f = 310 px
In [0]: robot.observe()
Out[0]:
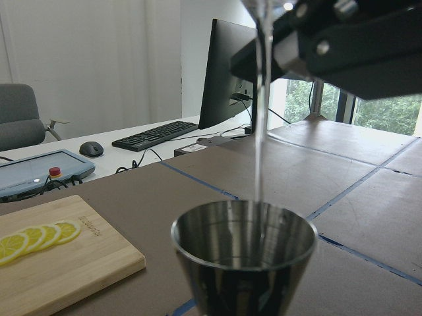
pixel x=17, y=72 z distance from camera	84.4 inches
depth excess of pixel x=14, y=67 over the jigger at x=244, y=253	75.6 inches
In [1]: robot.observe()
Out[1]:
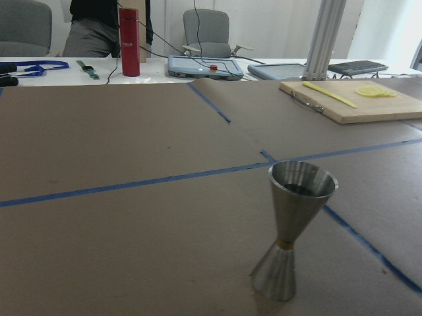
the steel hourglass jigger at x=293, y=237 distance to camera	9.4 inches
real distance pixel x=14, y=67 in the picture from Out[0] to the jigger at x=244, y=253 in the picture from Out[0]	97.3 inches
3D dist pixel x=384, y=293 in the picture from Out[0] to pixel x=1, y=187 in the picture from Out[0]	34.0 inches
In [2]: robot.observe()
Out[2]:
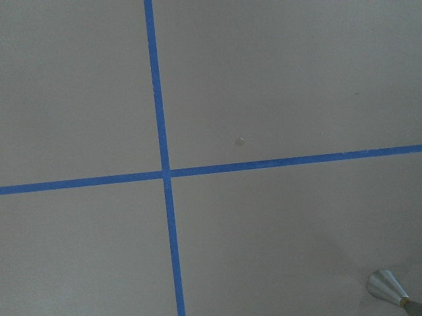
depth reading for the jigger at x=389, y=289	16.2 inches
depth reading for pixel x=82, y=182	15.4 inches
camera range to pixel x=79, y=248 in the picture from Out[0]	16.3 inches
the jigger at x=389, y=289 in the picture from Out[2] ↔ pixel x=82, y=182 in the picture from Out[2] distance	17.0 inches
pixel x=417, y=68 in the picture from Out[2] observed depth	16.0 inches
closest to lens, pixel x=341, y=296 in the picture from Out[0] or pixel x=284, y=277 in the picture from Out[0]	pixel x=284, y=277 in the picture from Out[0]
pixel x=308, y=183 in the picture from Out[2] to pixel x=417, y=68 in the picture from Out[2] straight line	8.3 inches
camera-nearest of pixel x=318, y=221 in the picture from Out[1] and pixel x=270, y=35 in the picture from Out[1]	pixel x=318, y=221 in the picture from Out[1]
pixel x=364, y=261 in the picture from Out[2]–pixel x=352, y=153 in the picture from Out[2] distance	5.9 inches
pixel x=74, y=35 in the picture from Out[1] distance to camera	59.6 inches
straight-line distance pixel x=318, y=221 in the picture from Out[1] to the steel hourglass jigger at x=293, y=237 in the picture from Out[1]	5.5 inches
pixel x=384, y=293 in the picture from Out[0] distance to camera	14.7 inches
